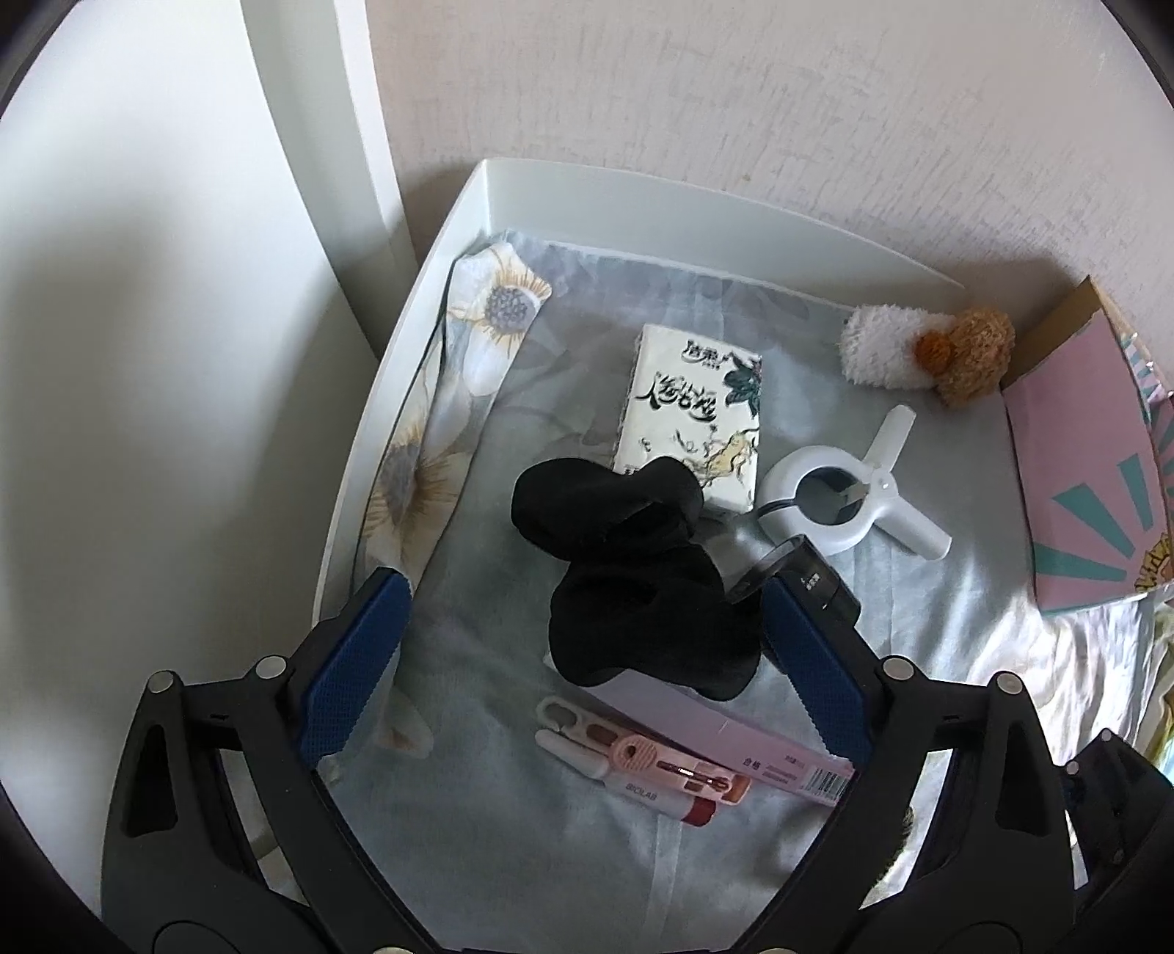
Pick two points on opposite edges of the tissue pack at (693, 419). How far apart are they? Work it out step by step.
Real size ≈ 4.5 cm
Edges: (626, 404), (759, 435)
Size in pixels = √((759 − 626)² + (435 − 404)²) = 137 px
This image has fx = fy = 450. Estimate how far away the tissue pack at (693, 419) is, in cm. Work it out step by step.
Distance from the camera = focal length × real size ÷ size in pixels = 450 × 4.5 ÷ 137 = 14.8 cm
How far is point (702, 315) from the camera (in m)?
0.17
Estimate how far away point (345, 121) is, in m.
0.11
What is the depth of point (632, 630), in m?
0.10
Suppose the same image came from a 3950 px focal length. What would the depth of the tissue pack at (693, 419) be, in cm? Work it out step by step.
Distance from the camera = focal length × real size ÷ size in pixels = 3950 × 4.5 ÷ 137 = 129.7 cm
